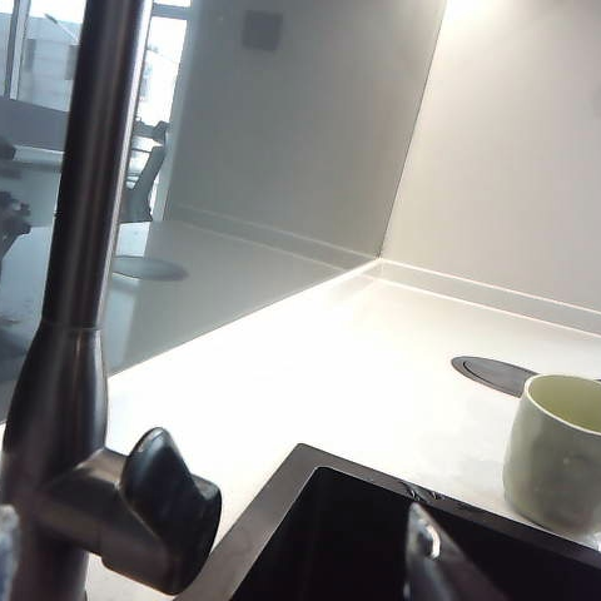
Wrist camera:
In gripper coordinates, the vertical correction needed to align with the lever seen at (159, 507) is 0.060 m down.
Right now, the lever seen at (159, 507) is 0.086 m from the gripper tips.
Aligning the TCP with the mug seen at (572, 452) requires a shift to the right.
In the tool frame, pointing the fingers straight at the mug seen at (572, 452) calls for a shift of 0.229 m right and 0.215 m down.
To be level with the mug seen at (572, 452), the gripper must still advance 0.244 m.
